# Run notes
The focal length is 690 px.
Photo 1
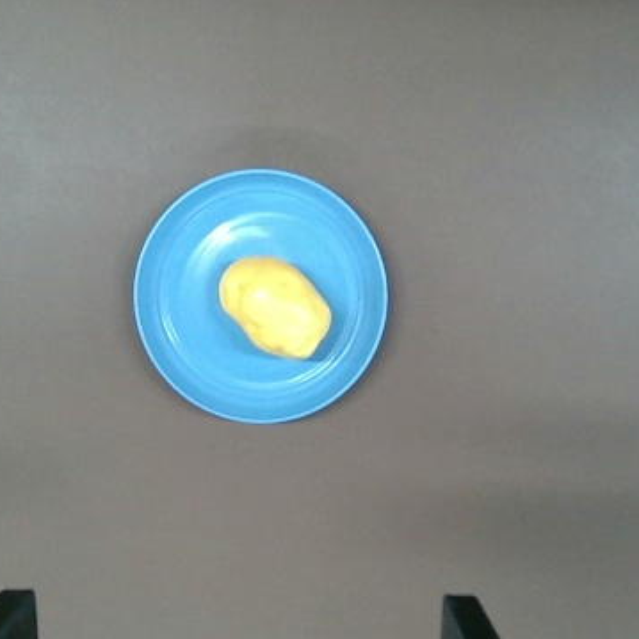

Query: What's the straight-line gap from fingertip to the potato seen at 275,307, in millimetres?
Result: 364
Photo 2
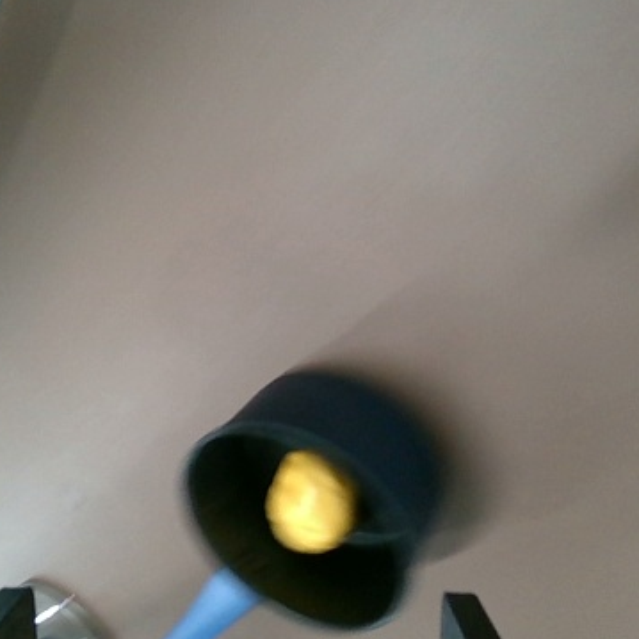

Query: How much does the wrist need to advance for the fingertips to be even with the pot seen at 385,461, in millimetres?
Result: 250
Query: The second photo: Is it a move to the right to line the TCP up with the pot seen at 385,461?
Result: yes
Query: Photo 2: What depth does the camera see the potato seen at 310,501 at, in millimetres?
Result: 458
